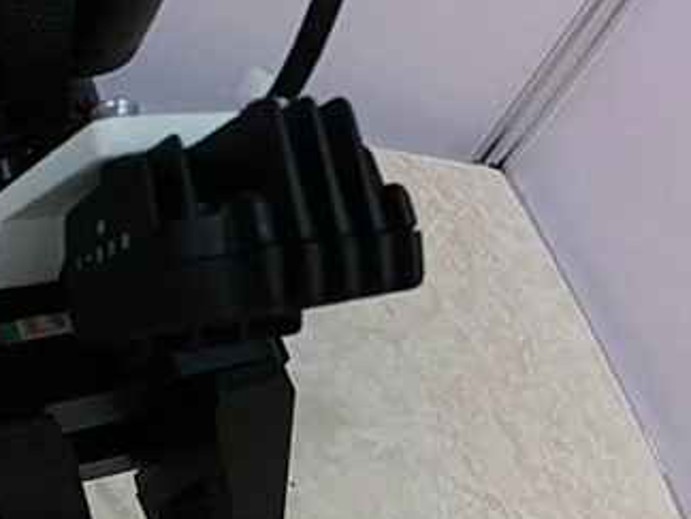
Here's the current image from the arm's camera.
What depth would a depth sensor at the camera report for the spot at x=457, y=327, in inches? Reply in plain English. It's about 23.7 inches away.
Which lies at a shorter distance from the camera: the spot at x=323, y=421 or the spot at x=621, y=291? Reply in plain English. The spot at x=323, y=421 is nearer.
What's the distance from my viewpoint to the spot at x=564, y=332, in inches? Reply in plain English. Looks like 26.6 inches.
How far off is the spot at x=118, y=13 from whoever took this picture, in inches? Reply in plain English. Around 6.2 inches.
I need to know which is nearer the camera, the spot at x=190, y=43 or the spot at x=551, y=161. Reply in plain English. The spot at x=190, y=43 is closer.
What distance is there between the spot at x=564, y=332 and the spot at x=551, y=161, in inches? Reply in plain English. Best guess: 8.5 inches.
